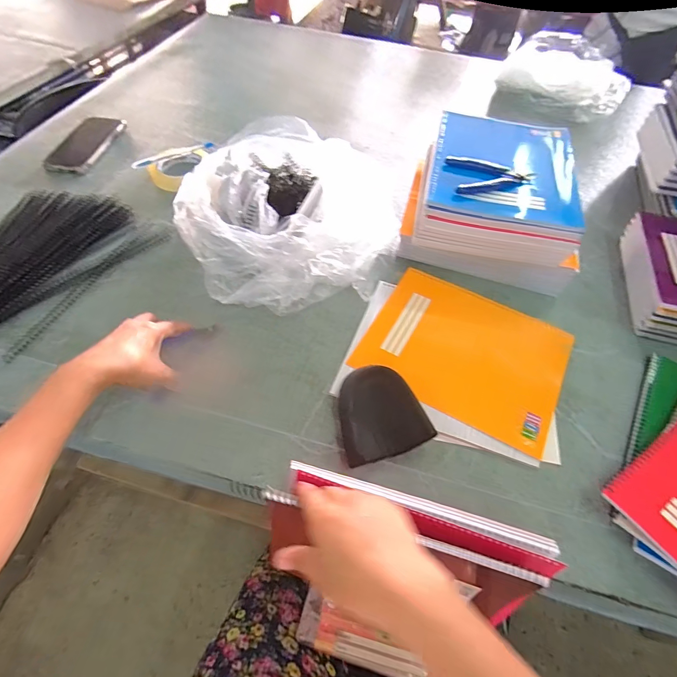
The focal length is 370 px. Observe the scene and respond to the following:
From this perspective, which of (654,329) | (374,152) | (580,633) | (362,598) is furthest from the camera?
(580,633)

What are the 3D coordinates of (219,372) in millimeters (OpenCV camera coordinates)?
(-146, 43, 465)

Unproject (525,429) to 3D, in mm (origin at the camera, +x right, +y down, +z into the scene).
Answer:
(218, 107, 426)

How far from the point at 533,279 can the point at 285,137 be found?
46.7cm

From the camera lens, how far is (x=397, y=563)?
0.752 feet

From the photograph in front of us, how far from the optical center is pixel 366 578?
228 millimetres

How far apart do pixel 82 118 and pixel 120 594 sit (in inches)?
46.61

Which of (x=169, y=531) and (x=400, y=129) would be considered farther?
(x=169, y=531)

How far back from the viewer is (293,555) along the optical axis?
11.18 inches

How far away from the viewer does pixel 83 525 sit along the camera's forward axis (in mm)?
1039

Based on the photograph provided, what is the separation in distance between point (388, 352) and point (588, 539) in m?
0.290

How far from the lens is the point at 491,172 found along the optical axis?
53.1 centimetres

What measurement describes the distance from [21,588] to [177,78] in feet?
4.587

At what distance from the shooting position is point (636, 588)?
342 mm

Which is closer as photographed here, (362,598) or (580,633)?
(362,598)

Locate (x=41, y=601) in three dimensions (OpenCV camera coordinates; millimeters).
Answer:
(-796, 707, 1009)

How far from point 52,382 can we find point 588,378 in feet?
1.937

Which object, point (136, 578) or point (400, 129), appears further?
point (136, 578)

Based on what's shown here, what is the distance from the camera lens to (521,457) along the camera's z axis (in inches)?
16.02

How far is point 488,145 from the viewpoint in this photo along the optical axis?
586mm

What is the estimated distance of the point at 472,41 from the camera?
84.56 inches

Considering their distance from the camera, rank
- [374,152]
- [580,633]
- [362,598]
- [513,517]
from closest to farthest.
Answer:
[362,598]
[513,517]
[374,152]
[580,633]

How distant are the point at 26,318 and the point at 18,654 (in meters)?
1.060
